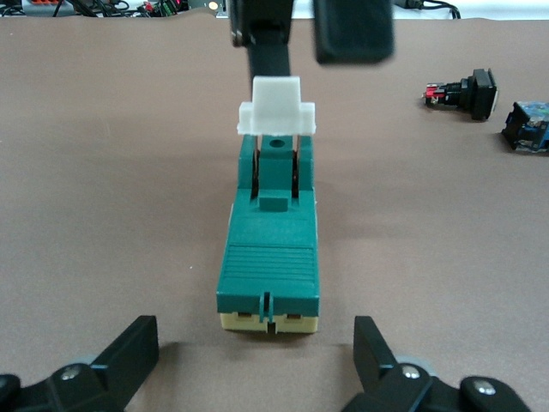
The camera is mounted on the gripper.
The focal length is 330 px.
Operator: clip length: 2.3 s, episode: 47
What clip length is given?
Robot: The clip length is given as 2.3 s.
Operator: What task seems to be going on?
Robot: Possibly handling electrical parts with a gripper
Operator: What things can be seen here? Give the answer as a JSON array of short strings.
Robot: ["teal device with a white top piece and cream base", "black part with a red end", "small black and blue block", "black gripper fingers", "brown tabletop", "black cables"]
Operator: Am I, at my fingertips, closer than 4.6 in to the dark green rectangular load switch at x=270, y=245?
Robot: yep
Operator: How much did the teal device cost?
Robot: Can't tell from the photo
